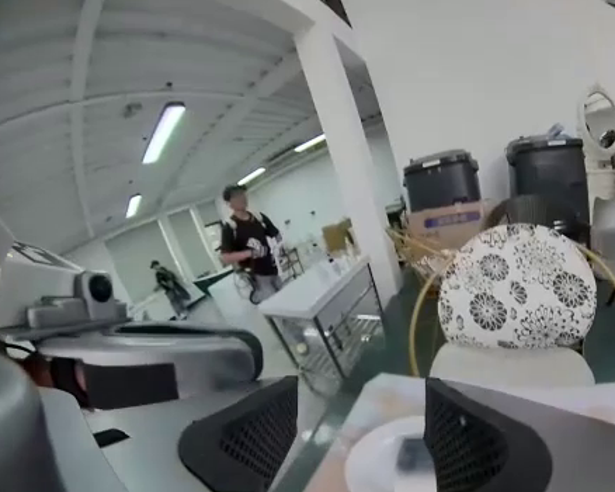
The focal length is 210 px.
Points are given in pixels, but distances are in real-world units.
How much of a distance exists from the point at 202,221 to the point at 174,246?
40.61 inches

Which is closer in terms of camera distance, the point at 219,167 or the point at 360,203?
the point at 360,203

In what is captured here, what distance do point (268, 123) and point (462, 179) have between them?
3.290 meters

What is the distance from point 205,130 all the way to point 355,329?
10.896 feet

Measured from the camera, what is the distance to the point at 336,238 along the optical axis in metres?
5.585

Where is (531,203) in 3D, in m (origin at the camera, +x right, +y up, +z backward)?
(1.326, 0.327, -0.856)

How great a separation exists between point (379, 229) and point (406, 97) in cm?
150.3

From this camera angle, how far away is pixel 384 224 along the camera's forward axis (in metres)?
1.628

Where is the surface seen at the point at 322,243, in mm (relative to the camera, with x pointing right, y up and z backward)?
(397, 63, -5852)

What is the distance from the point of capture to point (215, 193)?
5.992 meters

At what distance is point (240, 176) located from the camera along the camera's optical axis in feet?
18.323

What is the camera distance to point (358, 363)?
1.211m

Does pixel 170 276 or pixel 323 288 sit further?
pixel 170 276

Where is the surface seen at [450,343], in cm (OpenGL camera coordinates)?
(38.0, -26.1, -45.0)

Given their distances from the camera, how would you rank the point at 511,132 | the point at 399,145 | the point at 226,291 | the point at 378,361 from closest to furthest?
the point at 378,361 < the point at 511,132 < the point at 399,145 < the point at 226,291

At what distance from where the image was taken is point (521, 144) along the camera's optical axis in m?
0.939

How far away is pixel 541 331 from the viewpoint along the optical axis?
10.81 inches

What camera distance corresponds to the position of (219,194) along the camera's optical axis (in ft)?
19.840

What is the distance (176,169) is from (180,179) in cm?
51.6

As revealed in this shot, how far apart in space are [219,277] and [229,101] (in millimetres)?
3487

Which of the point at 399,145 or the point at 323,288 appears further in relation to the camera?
the point at 399,145

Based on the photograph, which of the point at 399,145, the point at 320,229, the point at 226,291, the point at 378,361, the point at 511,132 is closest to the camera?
the point at 378,361

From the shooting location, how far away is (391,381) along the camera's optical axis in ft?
0.875
